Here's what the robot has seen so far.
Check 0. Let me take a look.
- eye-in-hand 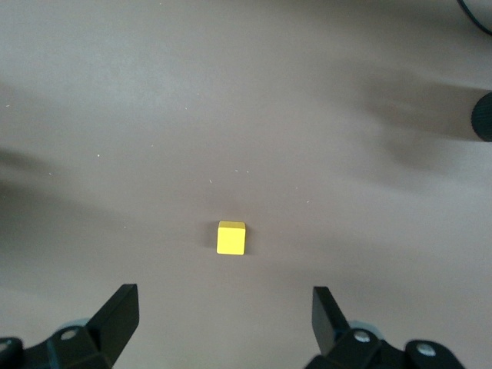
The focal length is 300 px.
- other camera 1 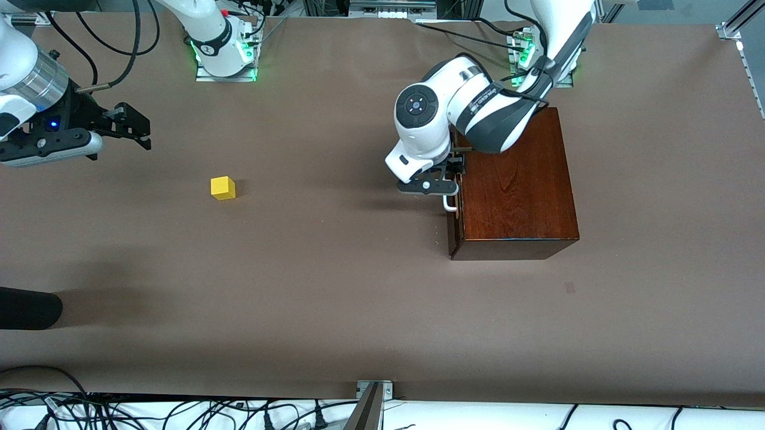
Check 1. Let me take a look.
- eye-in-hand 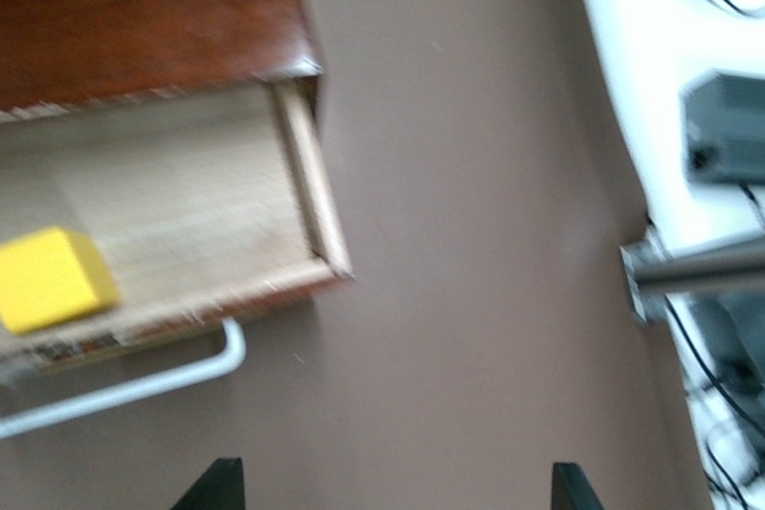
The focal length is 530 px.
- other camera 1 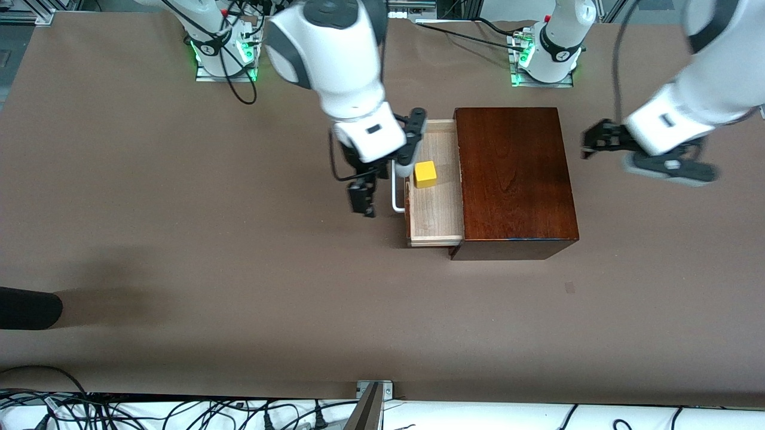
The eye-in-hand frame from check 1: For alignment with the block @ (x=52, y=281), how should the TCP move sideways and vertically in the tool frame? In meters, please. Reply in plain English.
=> That's 0.216 m left and 0.044 m up.
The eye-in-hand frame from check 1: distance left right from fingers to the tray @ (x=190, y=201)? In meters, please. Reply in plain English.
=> Just about 0.162 m left.
